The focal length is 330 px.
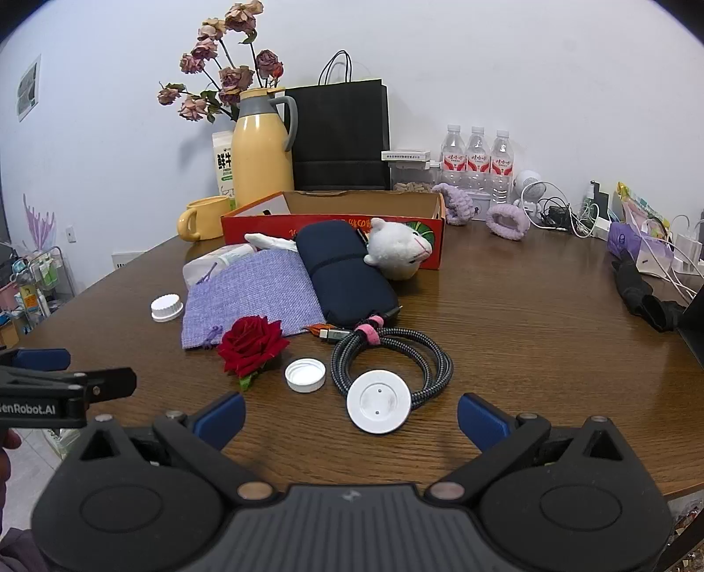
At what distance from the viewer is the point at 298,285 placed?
1.047 feet

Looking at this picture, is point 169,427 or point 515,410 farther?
point 515,410

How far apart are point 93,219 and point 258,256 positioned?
1395 millimetres

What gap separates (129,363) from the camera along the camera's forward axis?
0.860ft

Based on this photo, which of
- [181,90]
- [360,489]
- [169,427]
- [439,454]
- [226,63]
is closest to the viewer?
[360,489]

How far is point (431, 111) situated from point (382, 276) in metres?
0.63

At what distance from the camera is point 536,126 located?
2.097ft

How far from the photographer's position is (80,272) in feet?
4.20

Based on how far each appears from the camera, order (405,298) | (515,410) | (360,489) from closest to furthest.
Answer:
(360,489)
(515,410)
(405,298)

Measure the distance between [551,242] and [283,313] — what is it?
549mm

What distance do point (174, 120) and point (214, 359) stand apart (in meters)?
1.02

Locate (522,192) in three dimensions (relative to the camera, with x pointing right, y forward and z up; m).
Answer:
(0.402, 0.661, 0.298)

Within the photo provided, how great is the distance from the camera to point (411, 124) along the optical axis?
0.72 metres

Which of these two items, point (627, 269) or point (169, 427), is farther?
point (627, 269)

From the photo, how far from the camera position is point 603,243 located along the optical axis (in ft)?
1.92

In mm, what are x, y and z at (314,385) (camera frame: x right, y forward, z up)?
(-28, 231, -49)

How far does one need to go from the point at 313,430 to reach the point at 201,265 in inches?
10.22

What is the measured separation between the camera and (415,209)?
0.60 metres

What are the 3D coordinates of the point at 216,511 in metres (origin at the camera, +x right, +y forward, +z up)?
(-0.024, 0.047, -0.035)

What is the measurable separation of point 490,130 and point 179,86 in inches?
32.79

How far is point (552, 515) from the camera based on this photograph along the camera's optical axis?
4.3 centimetres

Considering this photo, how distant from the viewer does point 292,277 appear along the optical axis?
32.0 centimetres

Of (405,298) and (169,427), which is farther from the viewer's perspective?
(405,298)
